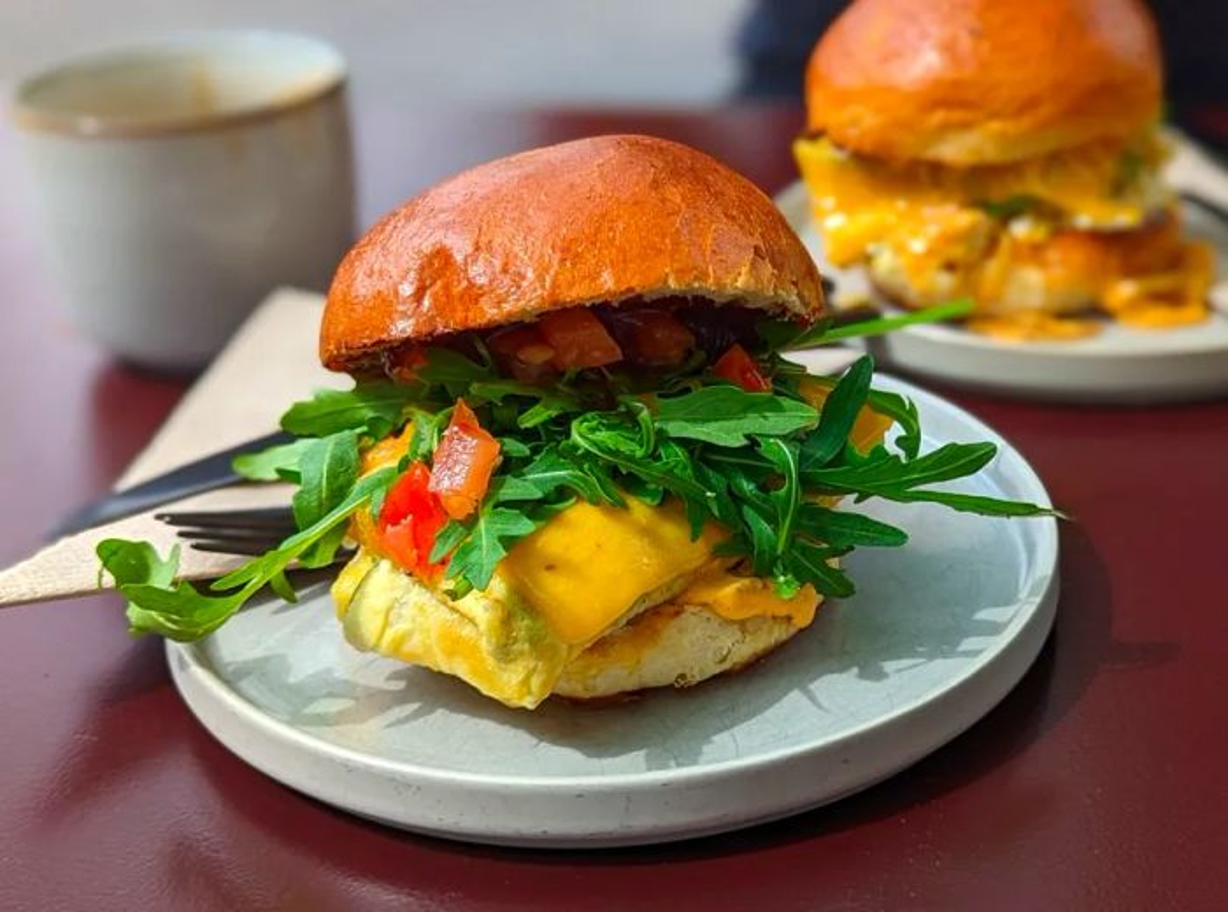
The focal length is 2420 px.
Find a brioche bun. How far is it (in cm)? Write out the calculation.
Pixel: (565, 244)
Edges: (334, 279), (779, 216)
Size in the image = √((779 − 334)² + (279 − 216)²) = 449 px
Physical size ≈ 9.3 cm
Depth = focal length × physical size / size in the image = 2420 × 9.3 / 449 = 50.1 cm
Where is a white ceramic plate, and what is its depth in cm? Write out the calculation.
Pixel: (667, 737)
Edges: (253, 765), (1046, 625)
Size in the image = √((1046 − 253)² + (765 − 625)²) = 805 px
Physical size ≈ 16.5 cm
Depth = focal length × physical size / size in the image = 2420 × 16.5 / 805 = 49.6 cm
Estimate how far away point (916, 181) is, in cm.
71.7
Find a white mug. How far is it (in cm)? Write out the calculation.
Pixel: (190, 183)
Edges: (64, 292), (337, 57)
Size in the image = √((337 − 64)² + (292 − 57)²) = 360 px
Physical size ≈ 10.8 cm
Depth = focal length × physical size / size in the image = 2420 × 10.8 / 360 = 72.6 cm
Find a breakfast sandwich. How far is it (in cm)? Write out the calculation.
Pixel: (578, 432)
Edges: (100, 551), (992, 446)
Size in the image = √((992 − 100)² + (551 − 446)²) = 898 px
Physical size ≈ 18.6 cm
Depth = focal length × physical size / size in the image = 2420 × 18.6 / 898 = 50.1 cm
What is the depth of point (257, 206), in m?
0.722
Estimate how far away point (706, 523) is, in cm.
49.7
